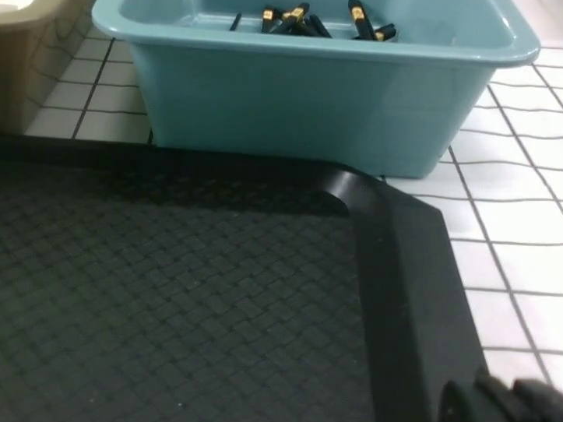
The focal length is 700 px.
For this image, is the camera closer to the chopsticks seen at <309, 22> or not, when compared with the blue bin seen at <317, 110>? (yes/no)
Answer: no
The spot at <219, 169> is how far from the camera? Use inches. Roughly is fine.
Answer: The spot at <219, 169> sits about 16 in away.
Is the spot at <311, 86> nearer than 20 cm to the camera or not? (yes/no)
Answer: no
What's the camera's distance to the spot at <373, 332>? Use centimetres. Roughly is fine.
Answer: It's 31 cm away.
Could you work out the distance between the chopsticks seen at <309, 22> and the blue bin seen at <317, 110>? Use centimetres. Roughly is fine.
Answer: They're about 20 cm apart.
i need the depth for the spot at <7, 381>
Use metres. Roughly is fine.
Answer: About 0.27 m.
